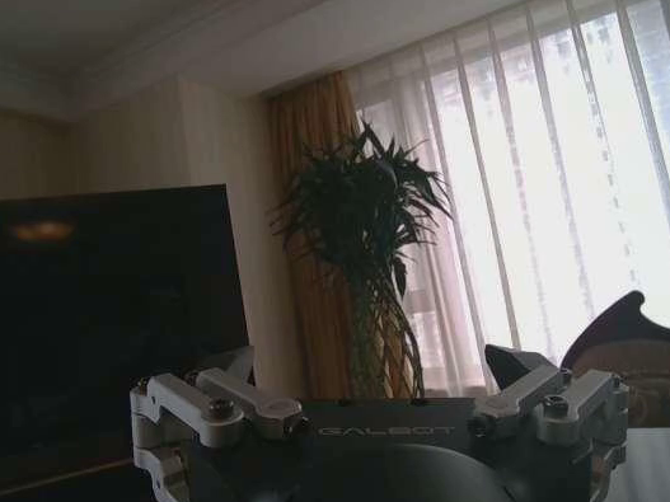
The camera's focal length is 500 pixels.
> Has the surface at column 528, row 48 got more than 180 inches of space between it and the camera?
Nope
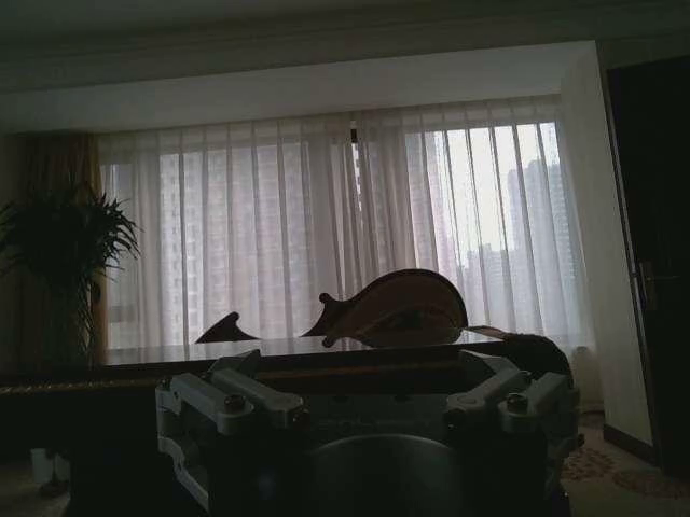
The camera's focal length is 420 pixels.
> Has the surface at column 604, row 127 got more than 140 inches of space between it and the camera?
Nope
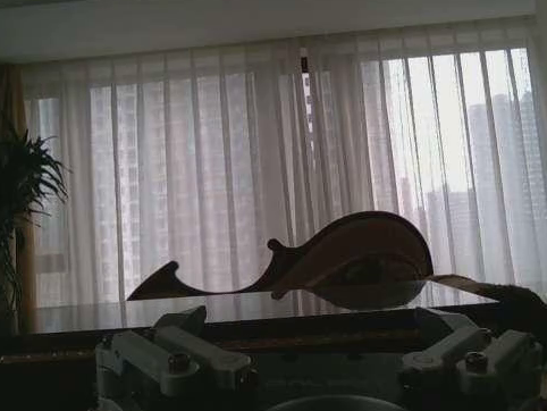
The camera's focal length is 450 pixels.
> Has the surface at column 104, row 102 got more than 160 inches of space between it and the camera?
Nope
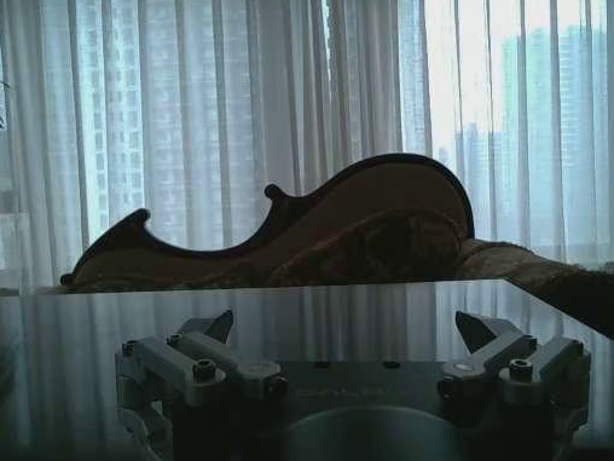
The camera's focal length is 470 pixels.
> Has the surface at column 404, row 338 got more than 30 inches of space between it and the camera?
Nope
